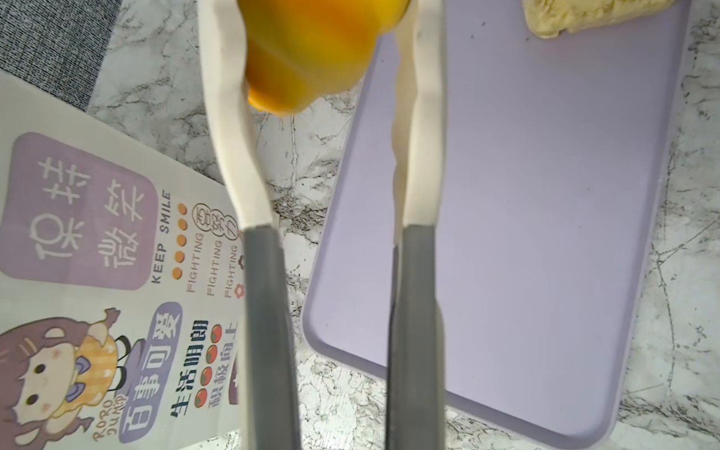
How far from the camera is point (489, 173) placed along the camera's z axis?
13.73 inches

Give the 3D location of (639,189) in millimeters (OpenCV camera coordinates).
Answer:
(221, -26, 307)

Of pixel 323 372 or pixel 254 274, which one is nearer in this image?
pixel 254 274

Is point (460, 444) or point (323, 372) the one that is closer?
point (460, 444)

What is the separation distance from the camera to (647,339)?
0.939ft

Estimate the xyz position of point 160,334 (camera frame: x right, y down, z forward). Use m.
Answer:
(-0.144, 0.074, 0.259)

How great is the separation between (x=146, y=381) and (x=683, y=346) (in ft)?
1.274

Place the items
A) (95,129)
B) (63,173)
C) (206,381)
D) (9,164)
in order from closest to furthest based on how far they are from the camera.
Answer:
(9,164)
(63,173)
(95,129)
(206,381)

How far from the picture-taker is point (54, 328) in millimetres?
196

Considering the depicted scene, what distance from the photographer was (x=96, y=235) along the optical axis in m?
0.217

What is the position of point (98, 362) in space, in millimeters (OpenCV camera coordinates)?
(-161, 79, 221)

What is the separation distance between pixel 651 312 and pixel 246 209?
33.1 cm

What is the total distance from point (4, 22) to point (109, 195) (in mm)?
551

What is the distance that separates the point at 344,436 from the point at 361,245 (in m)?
0.171

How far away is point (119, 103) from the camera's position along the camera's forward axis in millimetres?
567

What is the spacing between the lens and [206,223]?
30.5 centimetres

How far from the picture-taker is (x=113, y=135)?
237 mm

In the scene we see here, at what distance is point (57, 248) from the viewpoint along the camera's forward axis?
19.6cm

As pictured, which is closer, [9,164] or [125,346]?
[9,164]

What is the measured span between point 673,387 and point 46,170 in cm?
42.5

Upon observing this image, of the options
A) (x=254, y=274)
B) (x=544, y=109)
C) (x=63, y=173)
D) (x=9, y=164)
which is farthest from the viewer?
(x=544, y=109)

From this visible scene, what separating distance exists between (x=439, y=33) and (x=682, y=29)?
1.171 ft

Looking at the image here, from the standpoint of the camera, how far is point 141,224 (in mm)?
246
